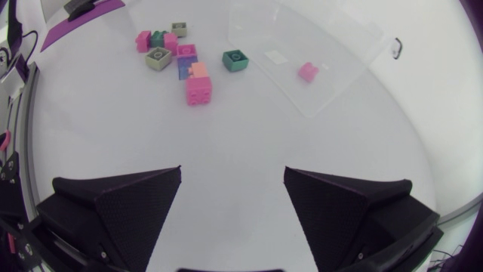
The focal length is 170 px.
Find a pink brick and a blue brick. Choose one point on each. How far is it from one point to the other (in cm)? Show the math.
Pink brick: at (198, 84), depth ≈ 20.5 cm
Blue brick: at (185, 61), depth ≈ 24.0 cm
Gap across the image ≈ 5.6 cm
Depth gap = 24.0 - 20.5 = 3.5 cm
Straight-line distance = sqrt(gap across the image^2 + depth gap^2) = sqrt(5.6^2 + 3.5^2) = 6.6 cm
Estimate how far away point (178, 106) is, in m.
0.218
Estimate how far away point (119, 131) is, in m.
0.182
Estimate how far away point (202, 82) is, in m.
0.207
